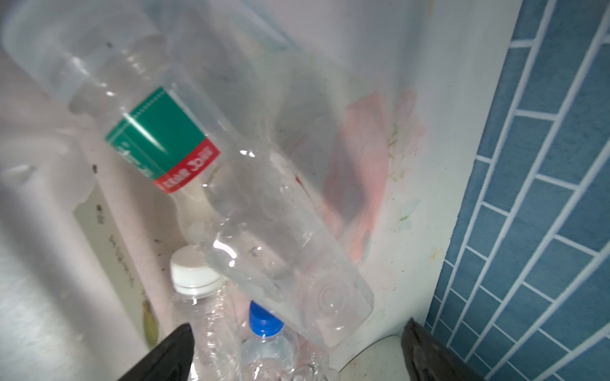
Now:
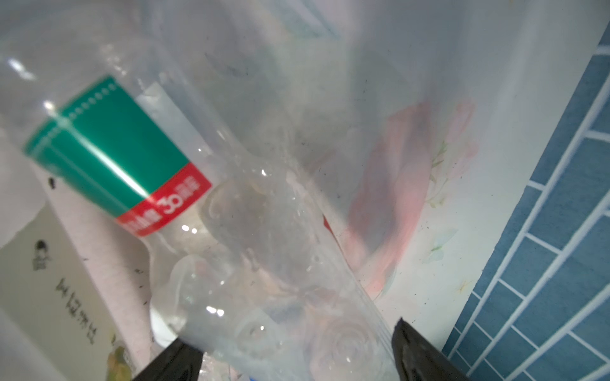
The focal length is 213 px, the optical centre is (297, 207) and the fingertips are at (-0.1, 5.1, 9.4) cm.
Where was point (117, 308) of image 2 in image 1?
[141, 273]
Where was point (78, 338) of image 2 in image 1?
[124, 280]
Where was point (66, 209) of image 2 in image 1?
[105, 188]
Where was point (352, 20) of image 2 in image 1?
[311, 36]
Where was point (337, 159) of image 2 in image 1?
[309, 142]
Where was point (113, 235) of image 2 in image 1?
[138, 210]
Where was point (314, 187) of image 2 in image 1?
[293, 166]
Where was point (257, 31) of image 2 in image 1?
[239, 49]
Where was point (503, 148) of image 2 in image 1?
[447, 127]
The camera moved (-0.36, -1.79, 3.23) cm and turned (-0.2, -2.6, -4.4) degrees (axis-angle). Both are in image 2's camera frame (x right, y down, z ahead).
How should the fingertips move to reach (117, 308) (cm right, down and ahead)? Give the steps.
In image 1: (141, 273)
Lens distortion: small
Corrected for the turn = (141, 273) rotated by (0.2, 2.6, 4.4) degrees = (151, 259)
Shift in y = 259 − 308 = -49 px
Pixels from centre = 259 − 207 = 52 px
Depth = (focal length × move down − pixels from centre × move ahead) ÷ shift = (213 × (-1.79) − 52 × 3.23) ÷ (-49) = (-381.27 − 167.96) ÷ (-49) = -549.23 ÷ (-49) = 11.2 cm
Right of the camera ≈ -9.5 cm
Down from the camera ≈ 4.9 cm
From the fingertips = (right, down, depth) − fingertips = (-9.5, 4.9, 11.2) − (-0.1, 5.1, 9.4) = (-9.4, -0.2, 1.8) cm
Is that point where the fingertips would close? no
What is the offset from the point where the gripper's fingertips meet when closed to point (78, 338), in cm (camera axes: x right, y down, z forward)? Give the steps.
In image 1: (124, 280)
Lens distortion: small
Corrected for the turn = (124, 280) rotated by (0.2, 2.6, 4.4) degrees = (135, 264)
Shift in y = 264 − 338 = -74 px
Pixels from centre = 264 − 207 = 57 px
Depth = (focal length × move down − pixels from centre × move ahead) ÷ shift = (213 × (-1.79) − 57 × 3.23) ÷ (-74) = (-381.27 − 184.11) ÷ (-74) = -565.38 ÷ (-74) = 7.6 cm
Right of the camera ≈ -7.9 cm
Down from the camera ≈ 4.4 cm
From the fingertips = (right, down, depth) − fingertips = (-7.9, 4.4, 7.6) − (-0.1, 5.1, 9.4) = (-7.8, -0.7, -1.8) cm
Is that point where the fingertips would close? no
